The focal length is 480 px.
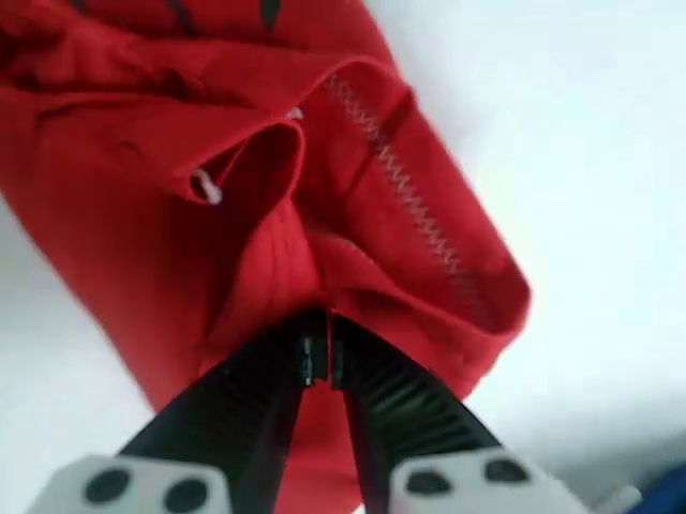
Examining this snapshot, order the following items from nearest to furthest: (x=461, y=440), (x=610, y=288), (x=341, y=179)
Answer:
(x=461, y=440)
(x=341, y=179)
(x=610, y=288)

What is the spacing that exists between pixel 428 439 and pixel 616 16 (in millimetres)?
133

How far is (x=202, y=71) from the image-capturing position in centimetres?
11.8

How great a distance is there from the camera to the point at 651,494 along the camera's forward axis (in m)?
0.18

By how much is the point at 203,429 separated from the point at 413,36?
0.374 feet

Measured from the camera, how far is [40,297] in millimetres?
143

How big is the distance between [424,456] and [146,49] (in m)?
0.11

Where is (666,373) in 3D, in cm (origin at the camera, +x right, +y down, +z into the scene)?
(11.5, 4.3, 17.8)

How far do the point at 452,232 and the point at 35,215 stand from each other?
0.373 feet

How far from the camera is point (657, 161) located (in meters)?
0.15

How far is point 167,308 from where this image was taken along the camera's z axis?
139 millimetres

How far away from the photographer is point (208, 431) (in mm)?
87

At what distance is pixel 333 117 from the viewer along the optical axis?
0.13 m

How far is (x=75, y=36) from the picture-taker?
0.11 metres

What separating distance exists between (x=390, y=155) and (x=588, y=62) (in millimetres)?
67

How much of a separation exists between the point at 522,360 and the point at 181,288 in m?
0.12

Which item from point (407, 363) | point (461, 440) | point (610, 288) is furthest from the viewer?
point (610, 288)

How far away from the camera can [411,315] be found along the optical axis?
0.14 metres

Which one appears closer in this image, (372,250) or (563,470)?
(372,250)

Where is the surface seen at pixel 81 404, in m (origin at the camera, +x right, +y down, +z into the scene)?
(-0.086, 0.047, 0.154)

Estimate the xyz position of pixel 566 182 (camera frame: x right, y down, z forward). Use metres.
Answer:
(0.067, -0.024, 0.153)

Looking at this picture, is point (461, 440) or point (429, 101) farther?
point (429, 101)

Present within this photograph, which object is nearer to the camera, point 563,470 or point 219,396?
point 219,396
